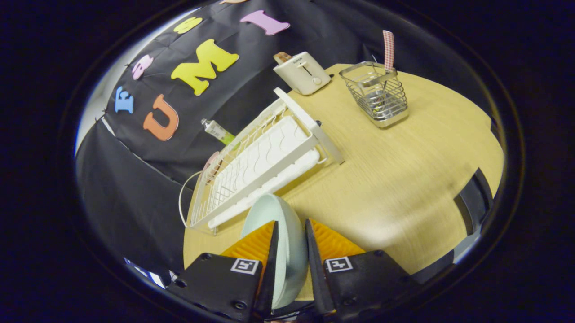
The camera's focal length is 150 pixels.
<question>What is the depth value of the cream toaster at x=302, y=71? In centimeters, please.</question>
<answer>The cream toaster at x=302, y=71 sits about 36.5 centimeters away.</answer>
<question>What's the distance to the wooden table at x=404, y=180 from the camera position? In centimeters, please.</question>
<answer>Depth: 13.6 centimeters.</answer>
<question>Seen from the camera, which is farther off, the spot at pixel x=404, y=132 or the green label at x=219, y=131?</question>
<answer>Probably the green label at x=219, y=131.</answer>
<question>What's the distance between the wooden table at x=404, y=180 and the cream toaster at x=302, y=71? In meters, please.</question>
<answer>~0.441 meters</answer>
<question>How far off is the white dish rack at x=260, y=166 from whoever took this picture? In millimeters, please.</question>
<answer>About 342 millimeters.</answer>
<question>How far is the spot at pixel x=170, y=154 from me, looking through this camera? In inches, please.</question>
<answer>Approximately 29.6 inches.</answer>
